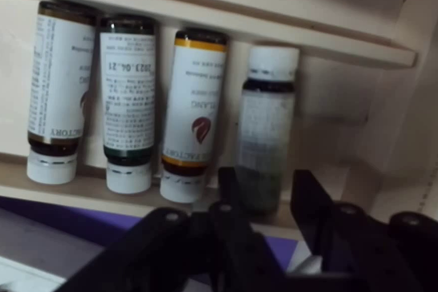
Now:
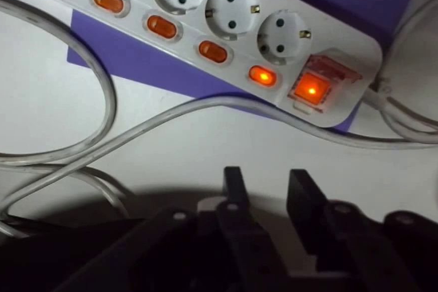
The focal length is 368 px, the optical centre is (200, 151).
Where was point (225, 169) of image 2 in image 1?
moved
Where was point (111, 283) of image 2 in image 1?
on the gripper
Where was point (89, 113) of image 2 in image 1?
out of view
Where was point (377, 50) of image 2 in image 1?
out of view
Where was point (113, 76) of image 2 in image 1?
out of view
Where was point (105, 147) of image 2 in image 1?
out of view
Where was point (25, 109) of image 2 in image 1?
out of view
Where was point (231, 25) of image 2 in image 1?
out of view
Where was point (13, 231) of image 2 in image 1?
out of view
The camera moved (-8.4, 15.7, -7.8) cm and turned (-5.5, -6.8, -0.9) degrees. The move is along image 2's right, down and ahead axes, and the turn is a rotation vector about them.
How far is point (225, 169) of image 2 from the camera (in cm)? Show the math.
Same point in image 1: it moved, so can't triangulate
Estimated depth: about 17.1 cm
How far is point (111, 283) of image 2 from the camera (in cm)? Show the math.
Same point in image 1: it moves with the camera, so can't triangulate
Estimated depth: about 8.9 cm
